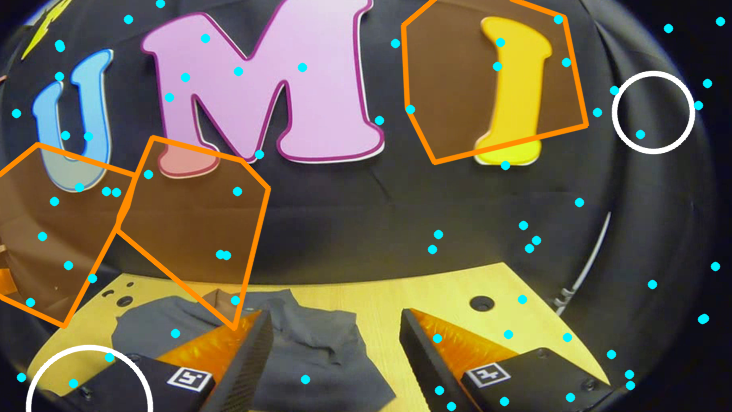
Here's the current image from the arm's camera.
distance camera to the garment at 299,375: 29.5 centimeters.
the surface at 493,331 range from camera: 38.4 centimeters.
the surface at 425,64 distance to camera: 31.3 centimeters.
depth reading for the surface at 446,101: 34.7 centimeters.
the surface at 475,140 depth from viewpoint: 38.9 centimeters.
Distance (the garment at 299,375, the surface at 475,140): 49.9 centimeters.
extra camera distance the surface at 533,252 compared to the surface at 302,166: 20.9 centimeters.
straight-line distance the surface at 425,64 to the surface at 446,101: 7.1 centimeters.
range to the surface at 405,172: 40.3 centimeters.
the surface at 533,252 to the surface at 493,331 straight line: 31.2 centimeters.
